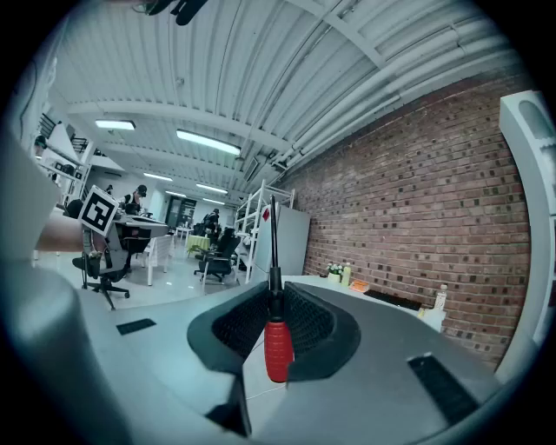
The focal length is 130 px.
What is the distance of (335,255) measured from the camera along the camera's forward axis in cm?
136.1

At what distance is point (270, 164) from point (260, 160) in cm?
26.3

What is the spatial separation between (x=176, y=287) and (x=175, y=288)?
4.1 centimetres

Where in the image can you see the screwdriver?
(276, 348)

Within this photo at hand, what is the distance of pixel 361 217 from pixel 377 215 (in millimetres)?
164

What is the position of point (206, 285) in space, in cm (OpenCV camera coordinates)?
(-129.0, 122.2, 210.0)

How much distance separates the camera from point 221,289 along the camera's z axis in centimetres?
208.6

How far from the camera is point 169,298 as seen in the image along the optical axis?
133.7 cm

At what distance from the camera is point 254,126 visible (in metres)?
2.016

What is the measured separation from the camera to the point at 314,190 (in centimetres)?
192.3

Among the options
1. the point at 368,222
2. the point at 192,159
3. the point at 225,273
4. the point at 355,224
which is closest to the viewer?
the point at 368,222

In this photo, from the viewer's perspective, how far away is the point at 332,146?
172.7cm

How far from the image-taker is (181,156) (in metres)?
3.107

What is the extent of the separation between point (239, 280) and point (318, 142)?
2.709 metres

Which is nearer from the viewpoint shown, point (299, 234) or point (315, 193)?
point (299, 234)

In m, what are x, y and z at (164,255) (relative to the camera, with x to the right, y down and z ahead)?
(-1.992, 0.641, 1.881)

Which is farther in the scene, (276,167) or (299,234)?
(276,167)

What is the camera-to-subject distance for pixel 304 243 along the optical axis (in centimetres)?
173.7
